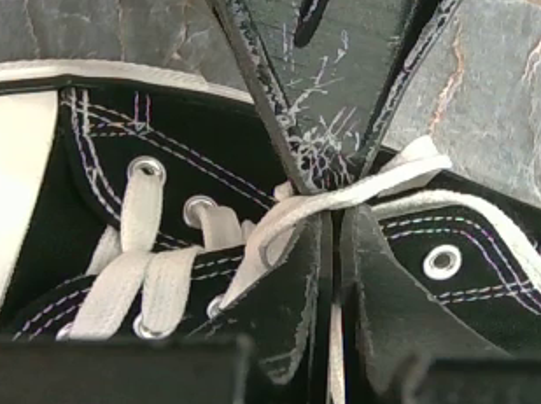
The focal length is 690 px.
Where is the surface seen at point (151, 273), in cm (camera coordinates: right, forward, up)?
(-2.6, 15.6, -1.5)

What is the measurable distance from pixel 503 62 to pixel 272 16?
0.447 feet

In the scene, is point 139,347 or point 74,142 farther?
point 74,142

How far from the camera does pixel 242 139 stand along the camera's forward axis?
183 mm

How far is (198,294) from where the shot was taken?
159mm

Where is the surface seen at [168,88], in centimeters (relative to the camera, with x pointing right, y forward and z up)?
(-2.7, 18.3, 3.0)

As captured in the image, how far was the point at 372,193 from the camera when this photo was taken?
0.140 m

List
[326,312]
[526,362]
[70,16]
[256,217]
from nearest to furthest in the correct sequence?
1. [526,362]
2. [326,312]
3. [256,217]
4. [70,16]

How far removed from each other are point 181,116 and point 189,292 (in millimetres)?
48

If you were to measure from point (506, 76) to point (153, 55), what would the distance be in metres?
0.117

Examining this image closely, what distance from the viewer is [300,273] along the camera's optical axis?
105 millimetres

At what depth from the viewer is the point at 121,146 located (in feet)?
0.560

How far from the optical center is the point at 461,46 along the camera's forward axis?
0.734 feet

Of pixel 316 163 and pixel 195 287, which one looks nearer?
pixel 316 163

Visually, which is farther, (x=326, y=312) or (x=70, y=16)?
(x=70, y=16)

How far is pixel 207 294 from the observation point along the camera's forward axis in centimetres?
15.9

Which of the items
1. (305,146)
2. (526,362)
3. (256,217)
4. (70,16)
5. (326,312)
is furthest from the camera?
(70,16)

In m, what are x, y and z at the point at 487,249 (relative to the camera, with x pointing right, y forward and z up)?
(0.051, 0.157, -0.011)

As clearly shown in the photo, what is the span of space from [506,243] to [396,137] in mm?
70

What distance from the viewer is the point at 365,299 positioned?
0.308ft

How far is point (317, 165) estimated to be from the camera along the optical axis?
0.133m

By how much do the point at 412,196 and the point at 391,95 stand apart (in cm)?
3.2

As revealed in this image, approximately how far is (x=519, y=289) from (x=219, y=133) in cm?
8.5
